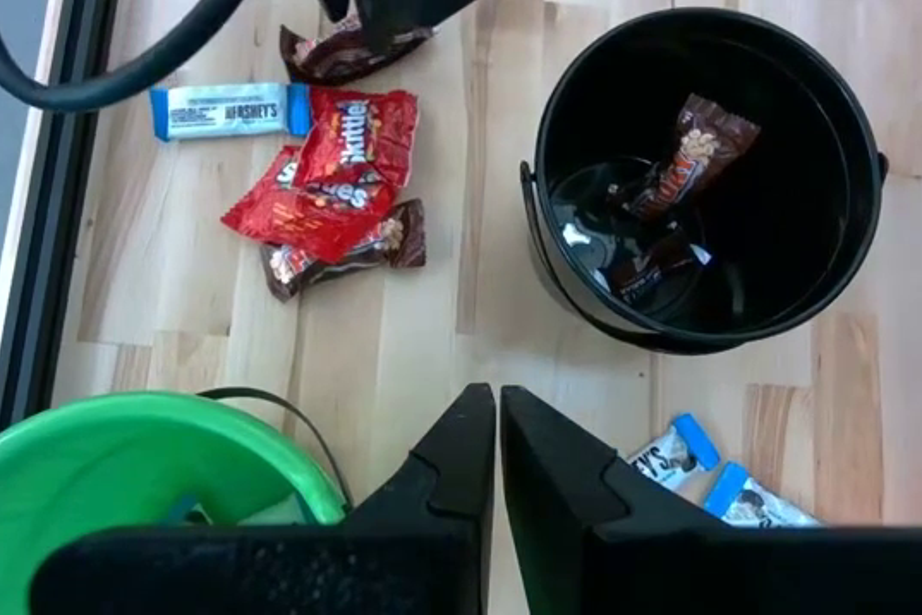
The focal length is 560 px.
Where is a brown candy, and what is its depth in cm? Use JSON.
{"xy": [330, 62], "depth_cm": 32.8}
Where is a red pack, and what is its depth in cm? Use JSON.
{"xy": [357, 148], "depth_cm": 31.5}
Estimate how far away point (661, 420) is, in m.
0.329
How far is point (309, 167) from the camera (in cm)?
32.5
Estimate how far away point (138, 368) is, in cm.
32.0
